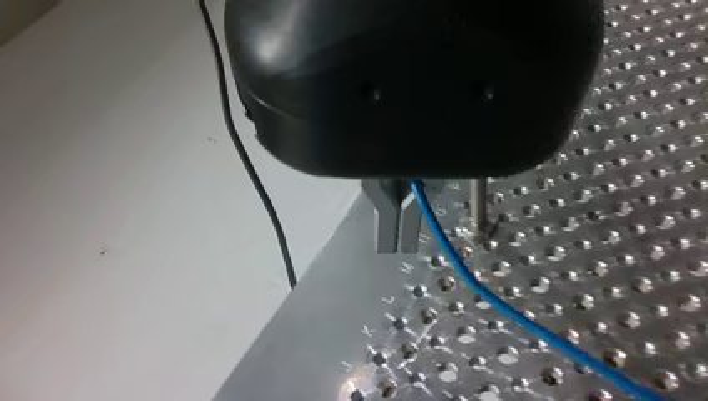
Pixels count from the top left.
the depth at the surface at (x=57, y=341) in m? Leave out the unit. 1.112
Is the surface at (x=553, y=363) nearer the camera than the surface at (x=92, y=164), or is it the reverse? surface at (x=553, y=363)
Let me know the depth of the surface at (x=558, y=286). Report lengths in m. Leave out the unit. 0.245
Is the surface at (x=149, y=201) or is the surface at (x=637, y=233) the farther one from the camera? surface at (x=149, y=201)
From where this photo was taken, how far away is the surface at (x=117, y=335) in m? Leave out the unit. 1.091
